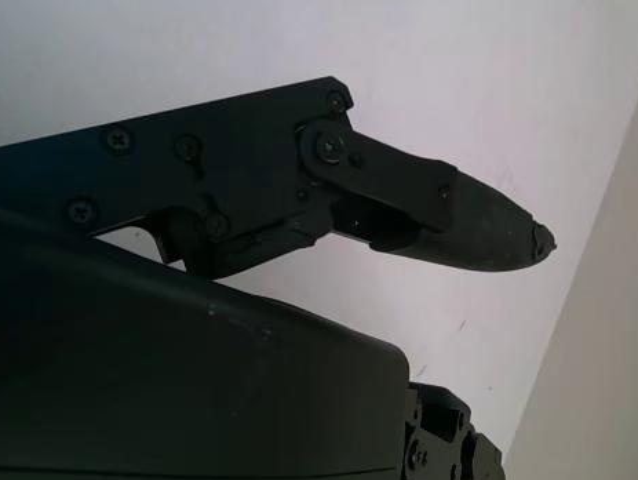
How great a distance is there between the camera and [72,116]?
0.176 m

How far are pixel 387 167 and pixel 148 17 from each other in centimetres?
13.4

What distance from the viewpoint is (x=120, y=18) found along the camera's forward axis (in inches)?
7.10

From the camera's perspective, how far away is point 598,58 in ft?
1.576

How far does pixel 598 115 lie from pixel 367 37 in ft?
1.159

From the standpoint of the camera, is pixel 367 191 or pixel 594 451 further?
pixel 594 451

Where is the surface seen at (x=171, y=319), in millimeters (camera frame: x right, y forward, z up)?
(-17, 65, -9)

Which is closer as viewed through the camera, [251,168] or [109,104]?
[251,168]

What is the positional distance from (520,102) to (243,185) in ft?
1.171

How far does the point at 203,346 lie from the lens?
6.8 centimetres

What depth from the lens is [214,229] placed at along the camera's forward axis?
7.8 cm

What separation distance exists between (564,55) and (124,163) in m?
0.445

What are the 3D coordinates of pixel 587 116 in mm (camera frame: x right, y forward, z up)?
(255, 486, 117)

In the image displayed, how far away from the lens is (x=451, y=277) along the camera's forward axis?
36.8 centimetres

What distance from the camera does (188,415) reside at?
0.066 meters

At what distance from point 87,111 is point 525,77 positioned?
0.318 meters

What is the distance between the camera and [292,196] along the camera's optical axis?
85mm

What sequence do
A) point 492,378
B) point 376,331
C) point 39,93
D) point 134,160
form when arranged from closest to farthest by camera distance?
point 134,160 → point 39,93 → point 376,331 → point 492,378

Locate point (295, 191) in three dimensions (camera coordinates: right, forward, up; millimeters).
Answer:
(-3, 85, 8)

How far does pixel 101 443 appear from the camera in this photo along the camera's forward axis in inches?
2.37

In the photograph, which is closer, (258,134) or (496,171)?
(258,134)

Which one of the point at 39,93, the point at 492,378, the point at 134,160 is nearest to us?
the point at 134,160
